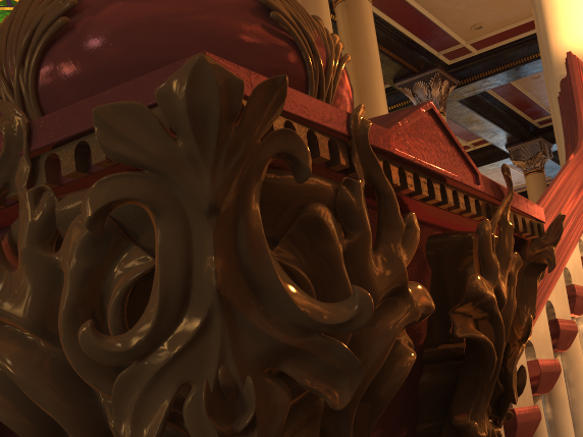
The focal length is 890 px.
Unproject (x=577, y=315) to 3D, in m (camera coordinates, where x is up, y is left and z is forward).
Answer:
(-0.17, -0.51, 1.53)

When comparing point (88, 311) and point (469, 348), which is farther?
point (469, 348)

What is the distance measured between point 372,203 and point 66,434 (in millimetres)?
238

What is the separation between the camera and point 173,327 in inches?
17.5

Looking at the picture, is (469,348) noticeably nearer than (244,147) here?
No

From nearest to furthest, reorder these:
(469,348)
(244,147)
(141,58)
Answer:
(244,147), (141,58), (469,348)

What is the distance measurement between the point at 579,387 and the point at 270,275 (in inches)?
47.0

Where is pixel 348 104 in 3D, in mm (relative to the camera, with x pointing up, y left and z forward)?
(89, -44, 714)

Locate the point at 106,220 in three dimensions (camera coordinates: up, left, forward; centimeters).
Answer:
(0, 9, 46)

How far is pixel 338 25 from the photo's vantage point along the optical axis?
862 centimetres

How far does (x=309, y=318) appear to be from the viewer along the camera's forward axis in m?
0.45

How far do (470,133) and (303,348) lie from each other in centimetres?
1530

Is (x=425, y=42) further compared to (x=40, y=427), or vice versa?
(x=425, y=42)

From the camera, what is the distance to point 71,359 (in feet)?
1.54

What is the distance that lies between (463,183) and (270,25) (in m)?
0.17

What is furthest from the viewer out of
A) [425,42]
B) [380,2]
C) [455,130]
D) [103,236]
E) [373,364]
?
[455,130]

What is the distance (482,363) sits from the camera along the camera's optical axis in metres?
0.64

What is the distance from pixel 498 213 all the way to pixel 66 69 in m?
0.32

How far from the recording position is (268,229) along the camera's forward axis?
485 mm

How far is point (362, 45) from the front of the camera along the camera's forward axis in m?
8.45

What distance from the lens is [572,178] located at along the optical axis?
5.89ft

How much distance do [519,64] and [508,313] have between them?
1188cm

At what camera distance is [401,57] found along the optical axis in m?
11.5
